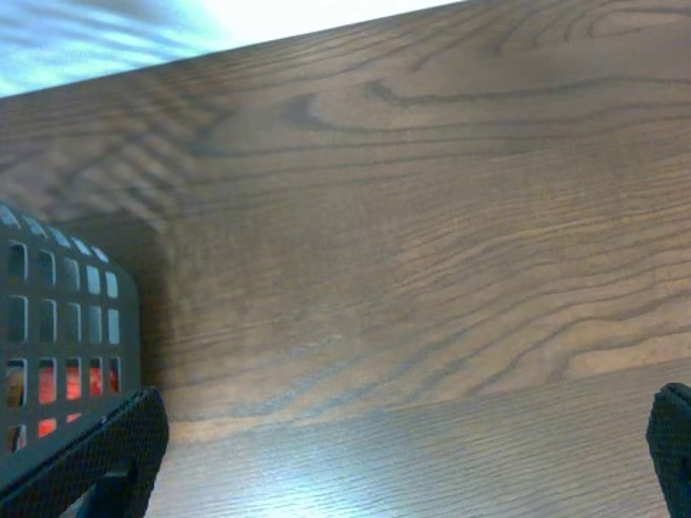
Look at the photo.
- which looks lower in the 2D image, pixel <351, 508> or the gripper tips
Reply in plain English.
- Pixel <351, 508> is lower in the 2D image.
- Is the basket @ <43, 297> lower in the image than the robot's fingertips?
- No.
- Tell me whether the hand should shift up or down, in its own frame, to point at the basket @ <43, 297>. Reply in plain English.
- It's down in the gripper's frame.
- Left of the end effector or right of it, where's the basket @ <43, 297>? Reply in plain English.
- Going by the photo, left.
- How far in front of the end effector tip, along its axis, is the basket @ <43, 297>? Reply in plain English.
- About 6.9 inches.
